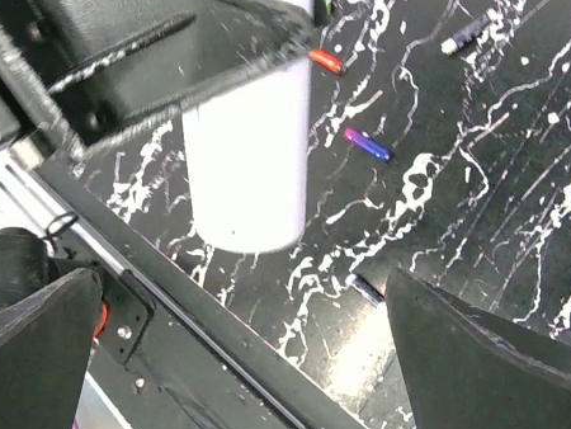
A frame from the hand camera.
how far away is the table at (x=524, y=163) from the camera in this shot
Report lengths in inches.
13.9 inches.
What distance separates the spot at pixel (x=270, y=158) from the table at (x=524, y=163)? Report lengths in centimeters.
24.9 centimeters.
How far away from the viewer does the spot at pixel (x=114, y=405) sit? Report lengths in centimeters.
50.9 centimeters.
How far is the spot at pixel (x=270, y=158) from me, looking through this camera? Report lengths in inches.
6.7 inches.
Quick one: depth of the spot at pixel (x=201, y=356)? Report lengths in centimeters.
46.6 centimeters.
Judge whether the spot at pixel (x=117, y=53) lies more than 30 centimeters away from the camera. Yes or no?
No.
